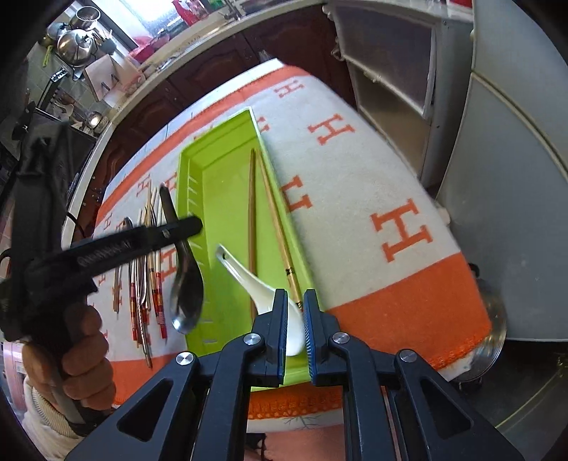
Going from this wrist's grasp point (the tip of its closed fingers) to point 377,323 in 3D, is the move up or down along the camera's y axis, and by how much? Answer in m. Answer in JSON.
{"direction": "down", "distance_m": 0.027}

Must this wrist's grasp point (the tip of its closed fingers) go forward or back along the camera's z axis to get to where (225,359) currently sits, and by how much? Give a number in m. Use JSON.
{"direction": "back", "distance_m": 0.062}

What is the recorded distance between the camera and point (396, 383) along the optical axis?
0.061 m

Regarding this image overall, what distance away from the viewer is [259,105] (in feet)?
1.026

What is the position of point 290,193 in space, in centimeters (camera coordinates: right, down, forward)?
(-0.4, -5.3, 22.5)

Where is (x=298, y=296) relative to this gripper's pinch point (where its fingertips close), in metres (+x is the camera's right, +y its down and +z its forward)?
(0.003, 0.008, 0.052)

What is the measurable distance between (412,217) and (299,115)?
0.683 feet

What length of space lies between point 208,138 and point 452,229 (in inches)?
30.45

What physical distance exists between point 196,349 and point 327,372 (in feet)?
0.478

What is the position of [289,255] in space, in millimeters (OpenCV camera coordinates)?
(-4, 10, 200)

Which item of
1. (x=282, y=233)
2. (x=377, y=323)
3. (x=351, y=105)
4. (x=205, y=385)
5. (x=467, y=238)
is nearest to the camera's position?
(x=205, y=385)

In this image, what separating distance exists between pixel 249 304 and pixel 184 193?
0.153m

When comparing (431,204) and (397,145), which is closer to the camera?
(431,204)

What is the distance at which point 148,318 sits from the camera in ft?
0.799

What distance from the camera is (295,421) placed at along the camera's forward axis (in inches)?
5.81

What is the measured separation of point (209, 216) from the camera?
10.03 inches

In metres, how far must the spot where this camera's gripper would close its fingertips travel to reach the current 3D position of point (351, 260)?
0.073

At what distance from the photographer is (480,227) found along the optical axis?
0.443m

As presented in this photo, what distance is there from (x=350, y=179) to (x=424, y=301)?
13.5 cm

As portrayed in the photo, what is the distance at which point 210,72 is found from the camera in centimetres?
66.0

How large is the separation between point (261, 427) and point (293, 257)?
174 millimetres

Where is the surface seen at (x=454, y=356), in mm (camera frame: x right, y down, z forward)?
(128, 90, 121)

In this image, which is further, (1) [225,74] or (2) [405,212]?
(1) [225,74]

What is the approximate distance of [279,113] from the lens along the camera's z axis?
11.20 inches

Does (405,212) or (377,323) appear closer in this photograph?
(377,323)

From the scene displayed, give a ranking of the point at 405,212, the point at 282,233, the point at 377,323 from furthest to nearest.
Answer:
the point at 282,233 > the point at 405,212 > the point at 377,323

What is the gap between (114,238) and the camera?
0.269 ft
